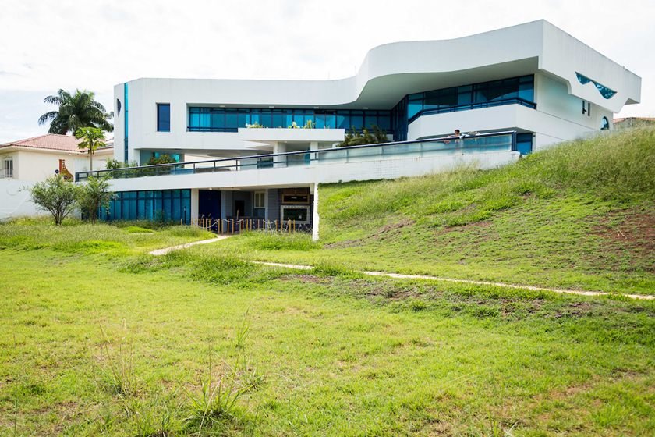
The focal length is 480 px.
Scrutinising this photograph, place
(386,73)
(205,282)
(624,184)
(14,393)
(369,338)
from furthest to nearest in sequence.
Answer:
1. (386,73)
2. (624,184)
3. (205,282)
4. (369,338)
5. (14,393)

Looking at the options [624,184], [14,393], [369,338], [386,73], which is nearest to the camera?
[14,393]

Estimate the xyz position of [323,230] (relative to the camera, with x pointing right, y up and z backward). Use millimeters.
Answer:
(-138, -475, -18703)

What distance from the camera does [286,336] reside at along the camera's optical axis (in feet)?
21.8

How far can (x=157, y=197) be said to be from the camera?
33469 mm

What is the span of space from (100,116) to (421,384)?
6087cm

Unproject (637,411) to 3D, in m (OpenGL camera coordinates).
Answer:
(2.71, -1.69, -4.16)

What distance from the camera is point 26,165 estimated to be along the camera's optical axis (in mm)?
44312

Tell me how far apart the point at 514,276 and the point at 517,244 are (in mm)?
2877

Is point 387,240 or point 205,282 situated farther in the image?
point 387,240

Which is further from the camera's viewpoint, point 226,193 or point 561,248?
point 226,193

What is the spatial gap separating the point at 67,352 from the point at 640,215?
12.7 meters

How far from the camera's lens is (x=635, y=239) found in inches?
423

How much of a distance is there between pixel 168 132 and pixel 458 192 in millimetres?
30070

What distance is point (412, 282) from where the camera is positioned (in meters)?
9.34

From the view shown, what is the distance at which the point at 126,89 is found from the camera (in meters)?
42.1

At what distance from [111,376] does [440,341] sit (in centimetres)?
398

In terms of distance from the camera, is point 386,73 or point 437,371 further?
point 386,73

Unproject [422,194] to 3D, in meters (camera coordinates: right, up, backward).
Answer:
(3.87, 0.97, -19.42)

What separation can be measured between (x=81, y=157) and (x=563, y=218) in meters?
47.5

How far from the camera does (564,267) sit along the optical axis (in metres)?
10.2

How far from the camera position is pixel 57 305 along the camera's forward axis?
28.3ft

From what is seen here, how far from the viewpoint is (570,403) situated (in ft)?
14.4
